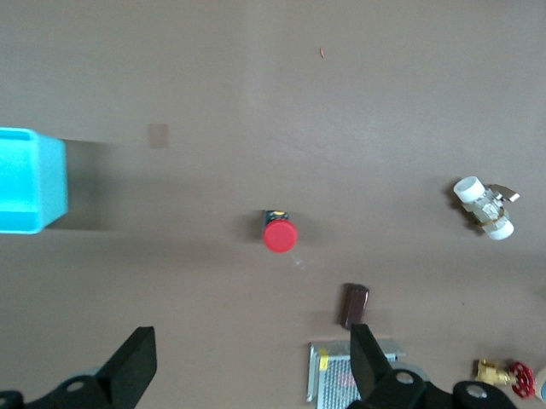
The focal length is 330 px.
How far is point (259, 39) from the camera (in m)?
0.403
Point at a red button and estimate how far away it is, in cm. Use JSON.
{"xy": [279, 232], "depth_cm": 37.0}
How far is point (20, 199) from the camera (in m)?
0.402
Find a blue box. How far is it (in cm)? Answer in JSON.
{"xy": [38, 179], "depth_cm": 33.9}
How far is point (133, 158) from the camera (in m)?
0.410
